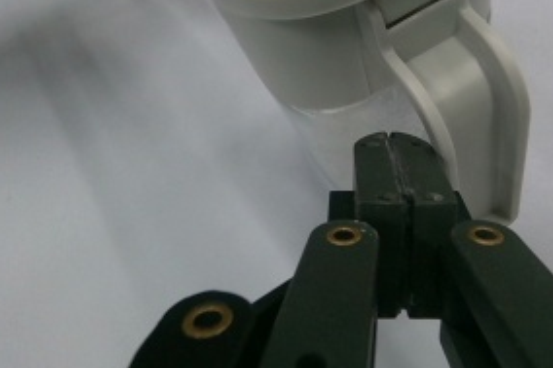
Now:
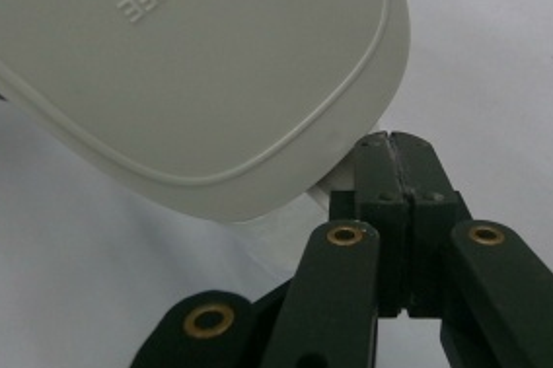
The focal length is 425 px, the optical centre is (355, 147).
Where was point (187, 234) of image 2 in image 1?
[278, 171]
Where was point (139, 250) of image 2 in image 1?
[225, 188]
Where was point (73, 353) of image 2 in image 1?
[162, 293]
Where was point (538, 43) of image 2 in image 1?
out of view
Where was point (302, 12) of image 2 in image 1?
out of view
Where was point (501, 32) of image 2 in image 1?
out of view
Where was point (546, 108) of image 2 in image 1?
out of view
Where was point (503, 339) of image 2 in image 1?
on the gripper
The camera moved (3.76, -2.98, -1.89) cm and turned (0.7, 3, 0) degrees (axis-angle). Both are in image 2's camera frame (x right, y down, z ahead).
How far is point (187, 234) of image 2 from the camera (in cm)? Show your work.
Same point in image 1: (278, 171)
Lens distortion: small
Corrected for the turn = (278, 171) rotated by (-0.7, -3, 0) degrees = (255, 177)
Disparity in x = 255 − 187 = 68 px
Pixels from centre = 255 − 355 = -100 px
Depth = (focal length × move right − pixels from centre × move ahead) ÷ disparity = (425 × 3.76 − (-100) × (-1.89)) ÷ 68 = (1598 − 189) ÷ 68 = 1409 ÷ 68 = 20.7 cm
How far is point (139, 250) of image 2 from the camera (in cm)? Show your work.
Same point in image 1: (225, 188)
Lens distortion: small
Corrected for the turn = (225, 188) rotated by (-0.7, -3, 0) degrees = (200, 194)
Disparity in x = 200 − 139 = 61 px
Pixels from centre = 200 − 355 = -155 px
Depth = (focal length × move right − pixels from centre × move ahead) ÷ disparity = (425 × 3.76 − (-155) × (-1.89)) ÷ 61 = (1598 − 292.95) ÷ 61 = 1305.05 ÷ 61 = 21.4 cm
